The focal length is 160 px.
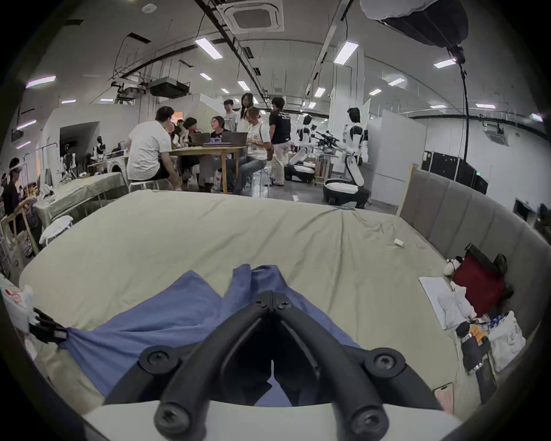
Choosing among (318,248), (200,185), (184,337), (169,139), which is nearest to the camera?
(184,337)

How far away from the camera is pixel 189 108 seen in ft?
16.545

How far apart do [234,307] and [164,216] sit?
0.588 meters

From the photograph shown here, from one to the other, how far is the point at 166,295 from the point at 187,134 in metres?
2.796

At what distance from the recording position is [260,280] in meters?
0.360

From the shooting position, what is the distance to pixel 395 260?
0.482m

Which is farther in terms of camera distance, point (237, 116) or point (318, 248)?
point (237, 116)

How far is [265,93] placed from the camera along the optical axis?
6.494 m

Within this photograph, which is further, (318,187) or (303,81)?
(303,81)

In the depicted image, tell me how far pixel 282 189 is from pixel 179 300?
2.719 m

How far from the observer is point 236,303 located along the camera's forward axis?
299 millimetres

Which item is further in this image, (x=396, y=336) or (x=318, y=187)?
(x=318, y=187)

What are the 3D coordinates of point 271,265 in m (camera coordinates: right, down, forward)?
(-0.010, 0.120, 0.430)

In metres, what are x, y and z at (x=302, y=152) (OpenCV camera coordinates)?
(0.597, -1.508, 3.371)

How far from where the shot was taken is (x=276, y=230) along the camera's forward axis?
2.047 ft

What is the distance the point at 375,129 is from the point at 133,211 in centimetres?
362.3

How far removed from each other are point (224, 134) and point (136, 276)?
181.4 cm

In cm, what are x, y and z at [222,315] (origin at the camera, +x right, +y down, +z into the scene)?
(-10.5, 18.6, 27.5)

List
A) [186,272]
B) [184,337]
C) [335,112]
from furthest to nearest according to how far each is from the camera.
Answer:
[335,112], [186,272], [184,337]

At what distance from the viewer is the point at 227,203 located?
843 millimetres

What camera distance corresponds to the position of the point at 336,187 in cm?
225.7

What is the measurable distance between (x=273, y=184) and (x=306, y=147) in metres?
1.111

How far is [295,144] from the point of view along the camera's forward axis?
3.440 meters
